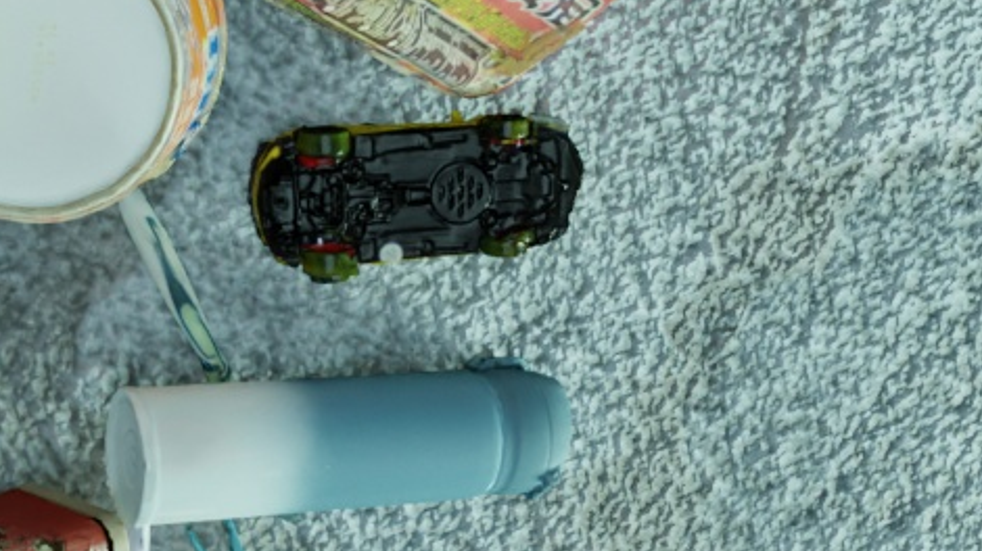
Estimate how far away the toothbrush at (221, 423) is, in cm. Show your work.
Edge pixels: (136, 191), (134, 534)
Real size across the line of sight ≈ 16.2 cm
Size in the image = √((136 - 134)² + (534 - 191)²) = 343 px
Focal length ≈ 1920 px
Distance from the camera = focal length · real size / size in the image = 1920 · 16.2 / 343 = 90.7 cm
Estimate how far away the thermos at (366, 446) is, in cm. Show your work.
Edge pixels: (104, 458), (572, 431)
Real size across the line of sight ≈ 21.9 cm
Size in the image = √((572 - 104)² + (458 - 431)²) = 469 px
Distance from the camera = focal length · real size / size in the image = 1920 · 21.9 / 469 = 89.7 cm
